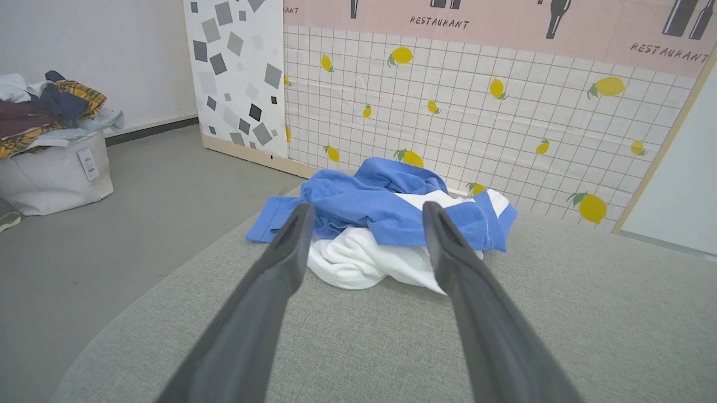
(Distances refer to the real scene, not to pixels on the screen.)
Operator: The spot at [396, 43] to the spot at [236, 154], how far?
Robot: Approx. 0.992 meters.
Operator: Could you check which is nearer to the camera, the spot at [338, 144] or the spot at [137, 115]?
Robot: The spot at [338, 144].
Operator: Which lies at the greater depth: the spot at [618, 300] or the spot at [396, 43]?
Robot: The spot at [396, 43].
Operator: How far back from the lens is the spot at [510, 72]?
Robot: Approx. 0.792 meters.
Operator: What depth would a depth sensor at the camera report for the spot at [71, 68]?
Robot: Approx. 1.229 meters.
Operator: Can you estimate how far the spot at [618, 300] is from the spot at [510, 72]?
Robot: Approx. 0.715 meters.
Operator: From where this photo was taken, how far away is the spot at [236, 154]?
Robot: Approx. 1.437 meters.
